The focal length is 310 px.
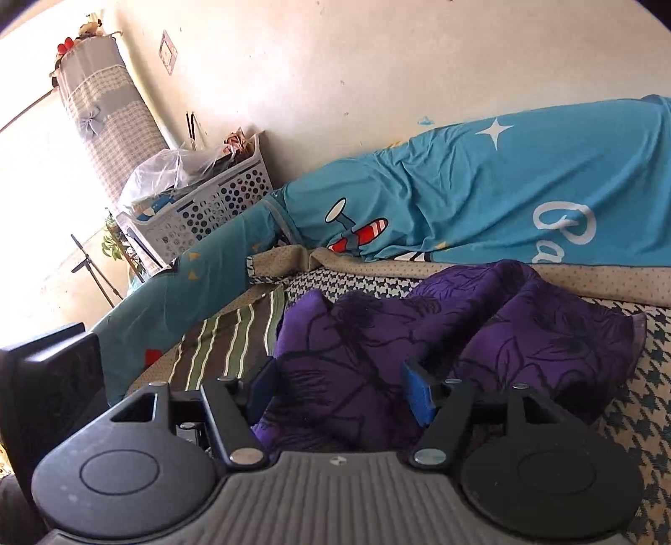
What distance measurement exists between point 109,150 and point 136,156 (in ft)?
0.47

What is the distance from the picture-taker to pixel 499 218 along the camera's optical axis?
0.32 meters

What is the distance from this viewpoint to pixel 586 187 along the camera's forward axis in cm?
22.6

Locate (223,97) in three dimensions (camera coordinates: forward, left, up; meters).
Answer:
(0.766, 0.341, 0.580)

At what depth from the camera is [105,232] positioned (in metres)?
1.40

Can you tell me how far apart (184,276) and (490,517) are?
639 millimetres

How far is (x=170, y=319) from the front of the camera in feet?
1.85

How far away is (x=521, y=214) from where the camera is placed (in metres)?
0.30

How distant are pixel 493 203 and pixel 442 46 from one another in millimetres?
239

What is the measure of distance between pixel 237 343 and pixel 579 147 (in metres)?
0.53

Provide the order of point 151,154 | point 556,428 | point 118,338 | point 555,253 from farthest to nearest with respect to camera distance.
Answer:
point 151,154
point 118,338
point 555,253
point 556,428

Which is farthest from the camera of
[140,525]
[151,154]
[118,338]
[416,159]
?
[151,154]

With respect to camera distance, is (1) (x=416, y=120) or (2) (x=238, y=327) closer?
(1) (x=416, y=120)

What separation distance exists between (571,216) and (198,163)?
0.74 m

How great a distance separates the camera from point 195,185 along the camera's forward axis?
2.178ft

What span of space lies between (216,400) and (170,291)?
56.9 cm

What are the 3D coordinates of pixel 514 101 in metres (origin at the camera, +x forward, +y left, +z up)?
(0.301, -0.230, 0.245)

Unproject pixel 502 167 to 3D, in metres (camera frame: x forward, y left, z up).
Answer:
(0.298, -0.187, 0.139)

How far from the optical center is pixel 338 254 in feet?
1.95

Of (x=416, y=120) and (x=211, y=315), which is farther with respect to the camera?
(x=211, y=315)

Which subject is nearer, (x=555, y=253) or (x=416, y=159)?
(x=555, y=253)

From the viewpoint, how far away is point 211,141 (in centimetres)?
98.5

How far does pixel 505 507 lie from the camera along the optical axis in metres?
0.04
